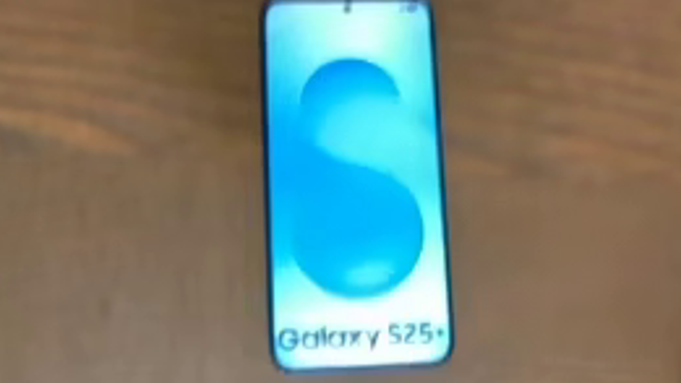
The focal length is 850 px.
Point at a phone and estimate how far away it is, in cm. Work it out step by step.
Location: (353, 105)
Edges: (268, 184), (443, 179)
Span in the image = sqrt((443 - 268)^2 + (184 - 179)^2) = 175 px
Physical span: about 7.3 cm
Distance = focal length * physical span / span in the image = 850 * 7.3 / 175 = 35.5 cm
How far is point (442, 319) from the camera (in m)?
0.347
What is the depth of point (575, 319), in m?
0.361
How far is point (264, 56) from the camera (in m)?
0.365
